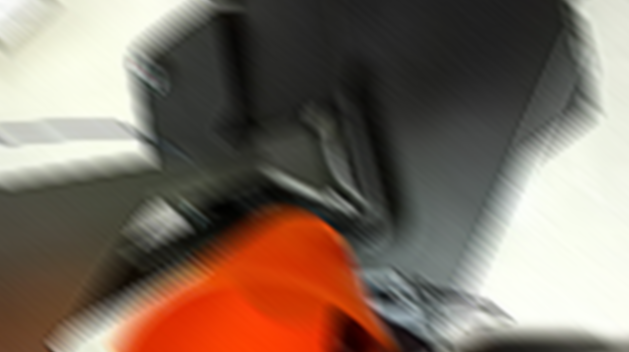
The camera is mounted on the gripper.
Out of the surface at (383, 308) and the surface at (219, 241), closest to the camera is the surface at (219, 241).
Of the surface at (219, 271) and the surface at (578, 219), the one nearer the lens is the surface at (219, 271).
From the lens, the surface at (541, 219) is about 61 cm away.
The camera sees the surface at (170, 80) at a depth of 59 cm.
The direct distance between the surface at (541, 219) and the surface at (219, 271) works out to 67 cm.
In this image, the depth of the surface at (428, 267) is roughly 39 cm.
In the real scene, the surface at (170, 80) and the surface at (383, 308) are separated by 51 cm, point to point.
